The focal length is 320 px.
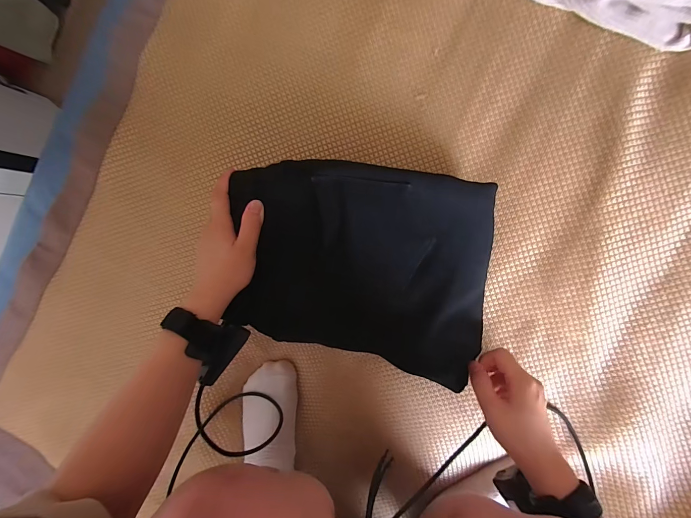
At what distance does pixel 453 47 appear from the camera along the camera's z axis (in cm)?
36.7

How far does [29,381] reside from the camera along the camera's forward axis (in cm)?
50.8

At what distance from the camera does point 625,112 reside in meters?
0.339

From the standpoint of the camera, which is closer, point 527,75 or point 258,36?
point 527,75

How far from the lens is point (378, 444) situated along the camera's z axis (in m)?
0.461

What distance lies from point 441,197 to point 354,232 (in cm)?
9.4

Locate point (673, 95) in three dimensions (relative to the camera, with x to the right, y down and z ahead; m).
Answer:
(0.357, -0.178, 0.335)

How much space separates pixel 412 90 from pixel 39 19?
98.9 centimetres

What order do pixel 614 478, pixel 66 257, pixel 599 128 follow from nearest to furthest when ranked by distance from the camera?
pixel 599 128 → pixel 614 478 → pixel 66 257

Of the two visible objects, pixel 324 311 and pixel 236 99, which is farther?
pixel 236 99

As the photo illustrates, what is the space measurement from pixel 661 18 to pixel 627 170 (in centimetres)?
15.2

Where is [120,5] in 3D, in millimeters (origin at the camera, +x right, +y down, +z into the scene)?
(-300, -339, 426)

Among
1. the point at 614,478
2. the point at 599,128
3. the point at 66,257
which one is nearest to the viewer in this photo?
the point at 599,128

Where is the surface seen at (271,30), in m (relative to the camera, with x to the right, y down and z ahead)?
(-0.093, -0.287, 0.396)

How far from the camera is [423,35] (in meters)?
0.371

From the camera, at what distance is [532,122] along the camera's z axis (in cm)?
36.0

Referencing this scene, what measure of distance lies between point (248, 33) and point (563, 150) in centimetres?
40.7

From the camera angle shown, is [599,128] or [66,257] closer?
[599,128]

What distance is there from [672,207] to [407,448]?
1.421ft

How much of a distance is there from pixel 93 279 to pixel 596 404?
0.703 m

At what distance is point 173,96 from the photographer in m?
0.415

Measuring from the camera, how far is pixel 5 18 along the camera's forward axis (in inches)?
28.26

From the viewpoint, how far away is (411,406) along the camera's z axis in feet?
1.391
